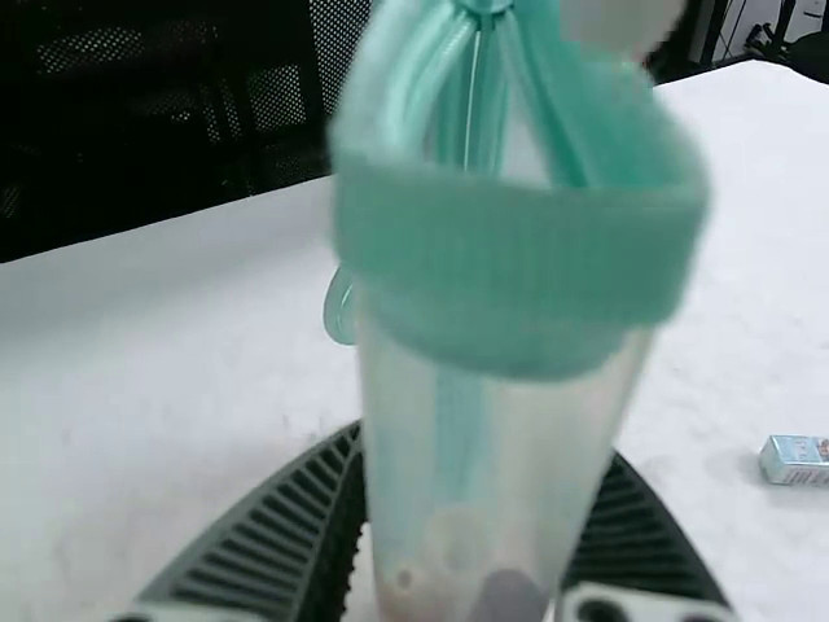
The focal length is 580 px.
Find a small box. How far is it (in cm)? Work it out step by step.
Pixel: (793, 459)
Endpoints: (794, 436), (794, 485)
Size in the image = 485 - 436 = 49 px
Actual size ≈ 2.1 cm
Distance from the camera = focal length × actual size / size in the image = 580 × 2.1 / 49 = 24.9 cm
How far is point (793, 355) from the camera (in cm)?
31.0
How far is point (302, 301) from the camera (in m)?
0.364
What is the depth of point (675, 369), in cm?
30.7
